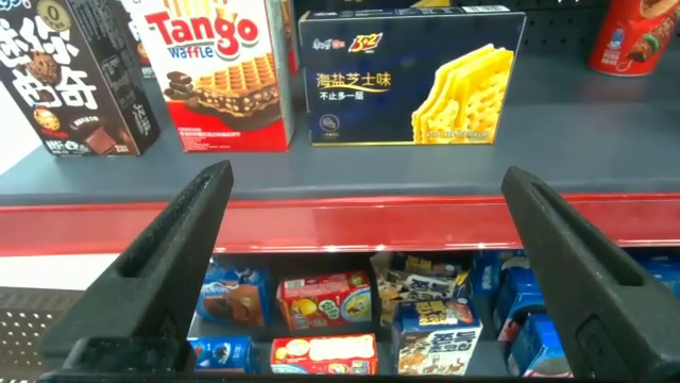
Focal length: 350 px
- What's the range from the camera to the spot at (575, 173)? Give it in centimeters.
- approximately 27.2 cm
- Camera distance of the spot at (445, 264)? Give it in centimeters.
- approximately 53.6 cm
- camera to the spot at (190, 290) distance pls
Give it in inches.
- approximately 3.6 in
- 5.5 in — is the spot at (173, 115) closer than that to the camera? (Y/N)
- N
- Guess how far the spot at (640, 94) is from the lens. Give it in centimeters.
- approximately 37.6 cm
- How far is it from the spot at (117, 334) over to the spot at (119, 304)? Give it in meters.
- approximately 0.008 m
